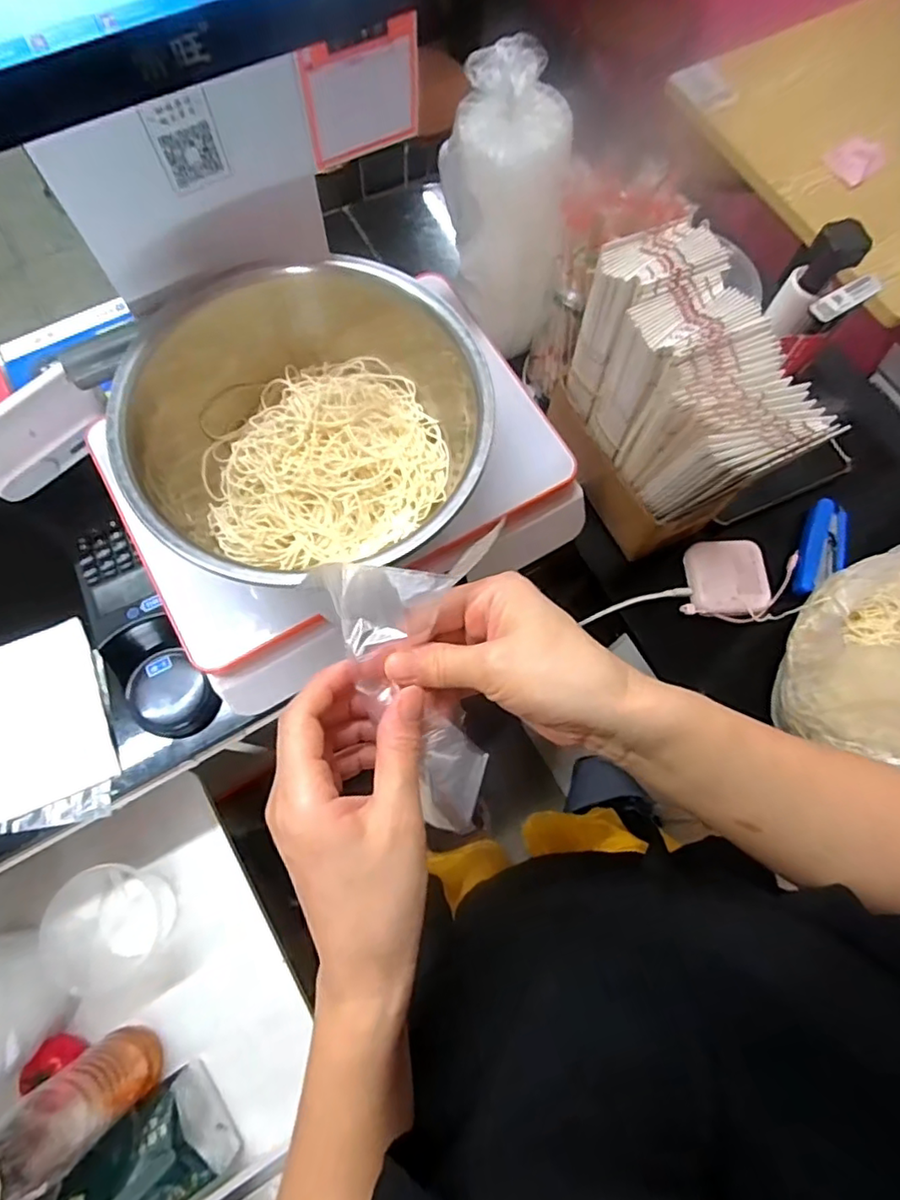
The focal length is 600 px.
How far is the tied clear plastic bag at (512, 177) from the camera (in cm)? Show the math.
Edge pixels: (525, 33), (494, 345)
Physical size ≈ 27.0 cm
Size in pixels = sqrt((525 - 494)^2 + (345 - 33)^2) = 314 px
Depth = focal length * physical size / size in pixels = 600 * 27.0 / 314 = 51.6 cm
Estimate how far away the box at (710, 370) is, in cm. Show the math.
Edge pixels: (602, 247), (735, 494)
Physical size ≈ 23.9 cm
Size in pixels = sqrt((735 - 602)^2 + (494 - 247)^2) = 281 px
Depth = focal length * physical size / size in pixels = 600 * 23.9 / 281 = 51.0 cm
